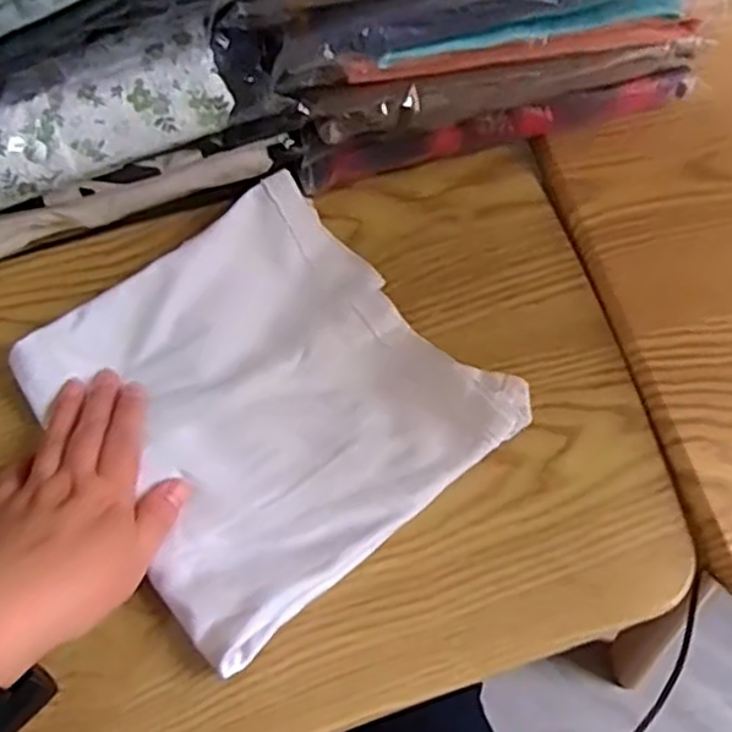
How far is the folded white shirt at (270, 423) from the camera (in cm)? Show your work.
Edges: (205, 660), (527, 383)
Physical size ≈ 24.1 cm
Apparent size = √((527 − 205)² + (660 − 383)²) = 425 px
Focal length ≈ 790 px
Depth = focal length × physical size / apparent size = 790 × 24.1 / 425 = 44.8 cm
